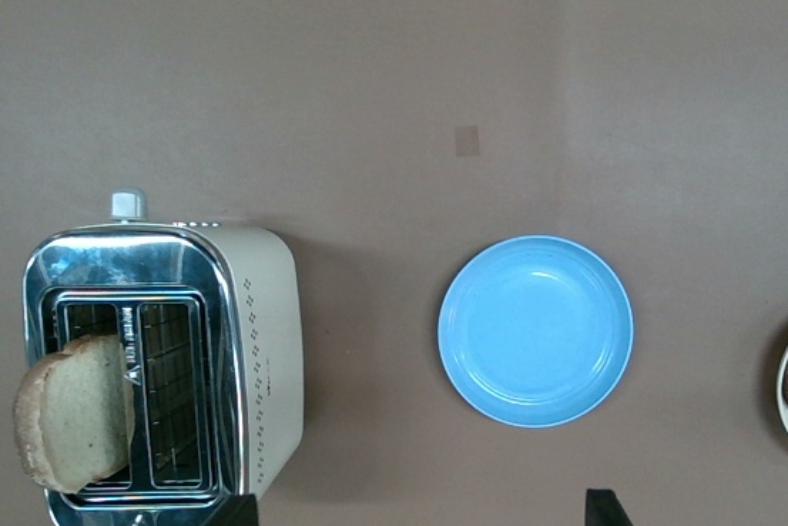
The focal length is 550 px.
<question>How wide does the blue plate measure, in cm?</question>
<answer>19.8</answer>
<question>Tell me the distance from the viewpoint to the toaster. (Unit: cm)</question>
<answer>39.1</answer>
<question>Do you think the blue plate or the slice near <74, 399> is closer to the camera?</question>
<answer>slice</answer>
